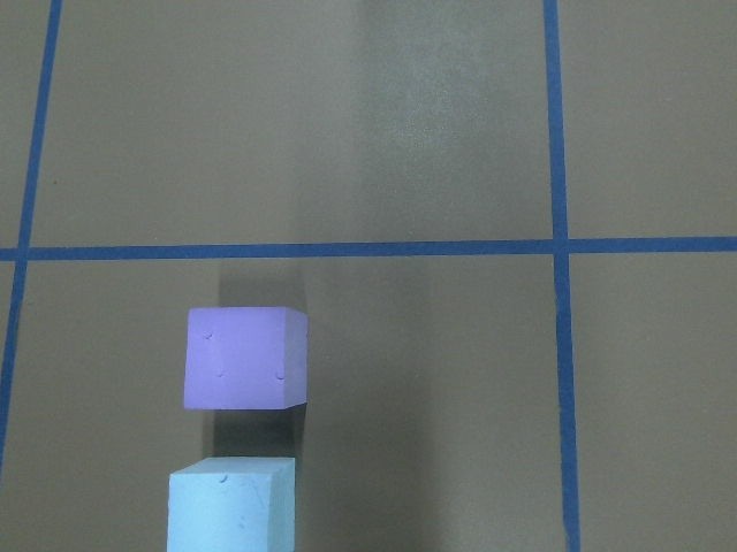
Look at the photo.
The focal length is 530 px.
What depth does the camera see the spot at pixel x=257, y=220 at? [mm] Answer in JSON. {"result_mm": 391}
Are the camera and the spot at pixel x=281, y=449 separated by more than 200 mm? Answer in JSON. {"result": true}
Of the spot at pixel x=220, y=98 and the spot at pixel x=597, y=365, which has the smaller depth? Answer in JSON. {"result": "spot at pixel x=597, y=365"}
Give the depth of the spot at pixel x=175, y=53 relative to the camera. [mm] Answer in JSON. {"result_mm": 421}
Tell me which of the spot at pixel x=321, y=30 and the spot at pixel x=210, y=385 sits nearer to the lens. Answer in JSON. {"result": "spot at pixel x=210, y=385"}
